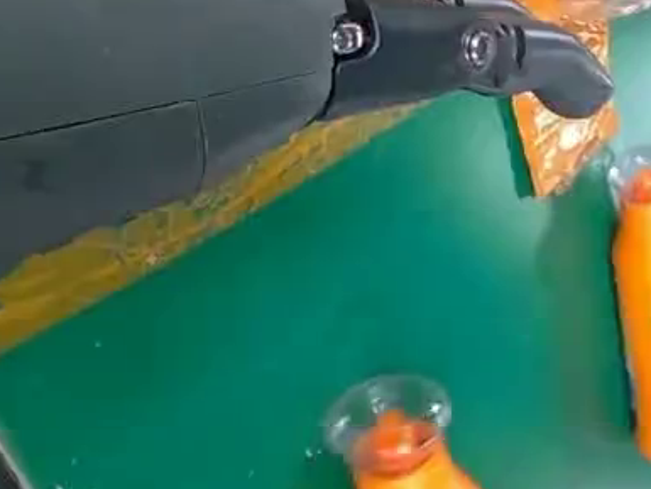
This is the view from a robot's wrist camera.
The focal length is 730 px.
How much distance separates the camera from pixel column 391, row 476? Report lengths in m. A rough figure will do. Answer in a sentence.
It's about 0.35 meters away.
What's the camera depth reading for pixel column 78, row 274? Report lengths in m. A rough figure will do. Answer in a sentence.
Its depth is about 0.28 meters.
Work out how far pixel column 78, row 357 is from the camera's viewpoint. Report lengths in m. A rough figure will do. Tell me briefly.
Estimated at 0.29 meters.
ok so pixel column 557, row 0 and pixel column 374, row 466, which one is further away from the camera in this shot
Answer in a sentence.
That would be pixel column 557, row 0.
How far from the camera would you say pixel column 330, row 447 is? Report lengths in m. A rough figure will do. Answer in a sentence.
It's 0.38 meters away.
How far off is pixel column 137, row 349 from whoever took this picture? Report lengths in m. A rough figure will do. Tell me briefly.
0.30 meters, roughly.
